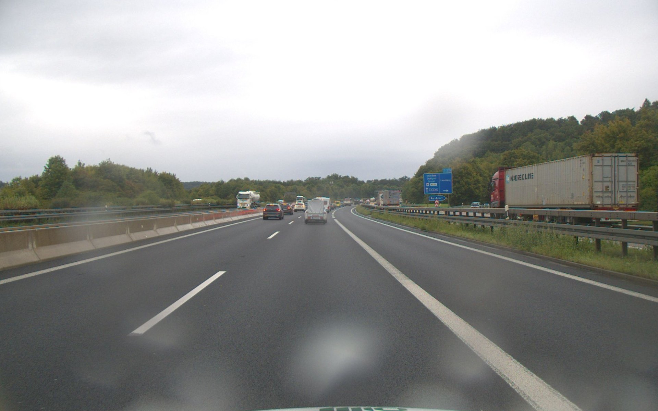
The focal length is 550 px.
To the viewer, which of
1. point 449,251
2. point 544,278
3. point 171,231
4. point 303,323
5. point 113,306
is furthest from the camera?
point 171,231

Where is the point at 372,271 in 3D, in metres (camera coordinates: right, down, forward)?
(0.88, 1.53, 12.79)

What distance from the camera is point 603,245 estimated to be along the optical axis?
687 inches

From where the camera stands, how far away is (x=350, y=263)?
46.6 ft

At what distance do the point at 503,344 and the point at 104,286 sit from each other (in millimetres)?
7302

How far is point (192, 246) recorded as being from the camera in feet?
64.7

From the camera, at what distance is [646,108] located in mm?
45351

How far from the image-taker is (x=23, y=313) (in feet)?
25.1

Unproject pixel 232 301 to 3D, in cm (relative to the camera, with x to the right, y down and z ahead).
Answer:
(-159, 148, 869)

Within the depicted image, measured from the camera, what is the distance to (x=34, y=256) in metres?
13.7

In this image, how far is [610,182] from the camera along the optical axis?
26.8 m

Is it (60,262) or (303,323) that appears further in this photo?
(60,262)

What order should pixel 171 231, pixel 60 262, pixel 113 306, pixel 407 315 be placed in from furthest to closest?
pixel 171 231, pixel 60 262, pixel 113 306, pixel 407 315

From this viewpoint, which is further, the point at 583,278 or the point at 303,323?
the point at 583,278

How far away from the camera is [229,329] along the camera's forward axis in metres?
6.84

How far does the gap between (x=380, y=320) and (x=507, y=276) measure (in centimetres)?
552

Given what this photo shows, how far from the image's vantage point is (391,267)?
13624 millimetres

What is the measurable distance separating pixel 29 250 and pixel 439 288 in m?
10.1

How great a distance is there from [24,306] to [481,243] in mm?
18039

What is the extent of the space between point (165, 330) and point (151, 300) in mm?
2075

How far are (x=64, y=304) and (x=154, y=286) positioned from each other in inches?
75.0

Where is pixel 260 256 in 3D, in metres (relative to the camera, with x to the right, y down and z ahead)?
(-2.12, 1.49, 15.94)
